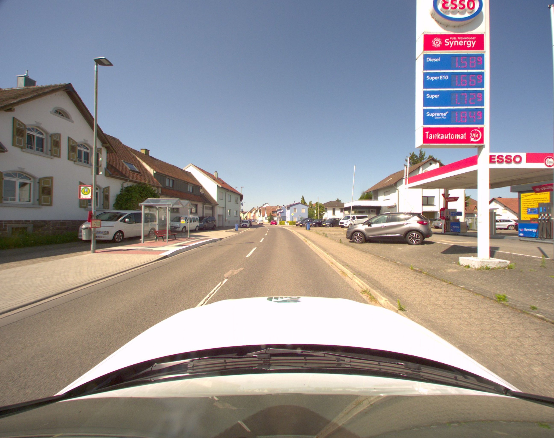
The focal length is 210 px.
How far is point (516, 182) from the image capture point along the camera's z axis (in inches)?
642

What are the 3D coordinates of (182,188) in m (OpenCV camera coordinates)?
(-12.46, -3.62, 26.34)

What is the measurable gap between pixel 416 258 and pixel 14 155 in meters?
19.0

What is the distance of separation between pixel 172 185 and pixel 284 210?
50.2 metres

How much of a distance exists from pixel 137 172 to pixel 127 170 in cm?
122

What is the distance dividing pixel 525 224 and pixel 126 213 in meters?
24.5

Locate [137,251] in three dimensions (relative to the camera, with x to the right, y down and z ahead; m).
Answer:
(-6.65, 1.53, 9.59)

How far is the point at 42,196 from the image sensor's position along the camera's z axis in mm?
11787

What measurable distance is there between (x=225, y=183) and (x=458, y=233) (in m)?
40.0

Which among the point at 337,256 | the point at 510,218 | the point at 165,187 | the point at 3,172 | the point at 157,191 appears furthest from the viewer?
the point at 510,218

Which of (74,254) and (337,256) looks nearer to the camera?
(337,256)

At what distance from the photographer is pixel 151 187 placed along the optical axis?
19.6 metres

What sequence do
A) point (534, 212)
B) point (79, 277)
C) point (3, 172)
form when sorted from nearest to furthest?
1. point (79, 277)
2. point (3, 172)
3. point (534, 212)

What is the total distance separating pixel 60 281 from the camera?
5.20 m

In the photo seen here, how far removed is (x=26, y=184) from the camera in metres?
11.3

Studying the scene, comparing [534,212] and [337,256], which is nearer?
[337,256]

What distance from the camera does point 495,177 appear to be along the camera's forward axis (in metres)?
14.1

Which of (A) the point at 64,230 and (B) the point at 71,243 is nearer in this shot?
(B) the point at 71,243

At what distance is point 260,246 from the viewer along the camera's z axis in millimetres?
11681

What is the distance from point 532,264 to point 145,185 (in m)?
23.5

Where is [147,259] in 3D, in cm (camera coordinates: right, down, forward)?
(-513, 158, 796)

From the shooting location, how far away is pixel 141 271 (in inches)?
255

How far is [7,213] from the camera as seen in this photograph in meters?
10.4
